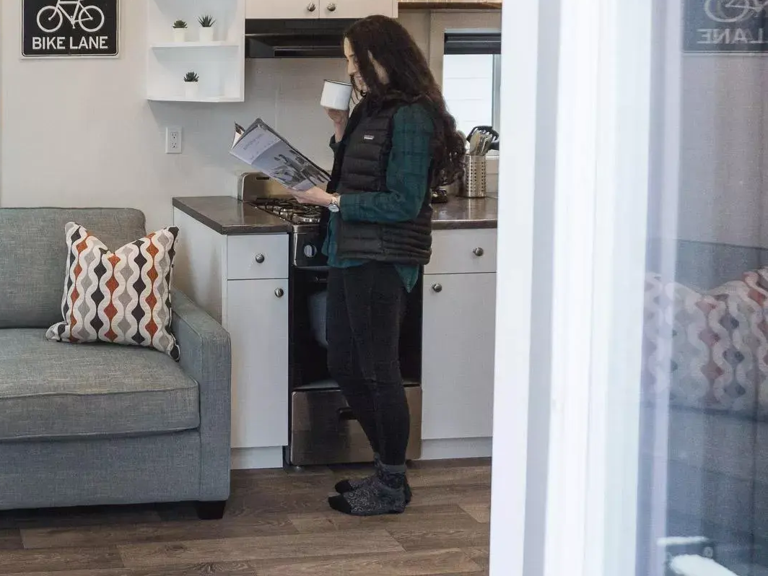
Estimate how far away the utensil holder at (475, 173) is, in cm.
446.9
